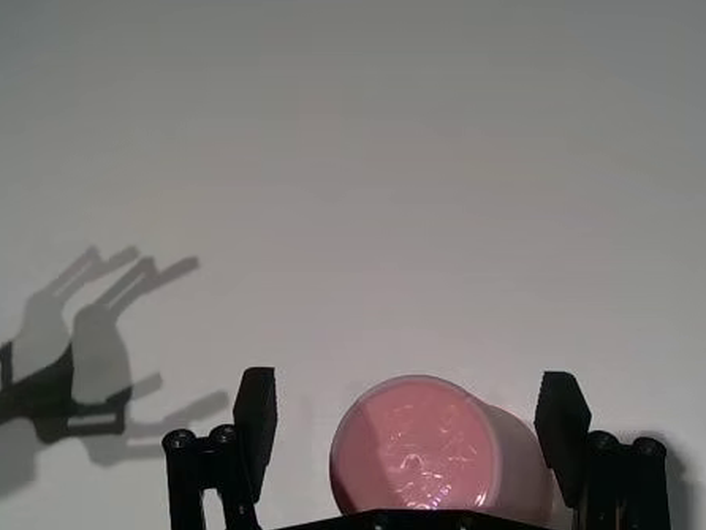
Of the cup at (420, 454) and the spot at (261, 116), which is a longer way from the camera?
The spot at (261, 116).
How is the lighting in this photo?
Dim, with visible shadows
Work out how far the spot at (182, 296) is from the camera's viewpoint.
About 34 cm.
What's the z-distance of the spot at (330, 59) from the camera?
About 37 cm.
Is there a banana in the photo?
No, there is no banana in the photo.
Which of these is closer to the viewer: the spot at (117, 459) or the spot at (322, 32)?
The spot at (117, 459).
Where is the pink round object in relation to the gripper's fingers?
The pink round object is between the two black gripper fingers.
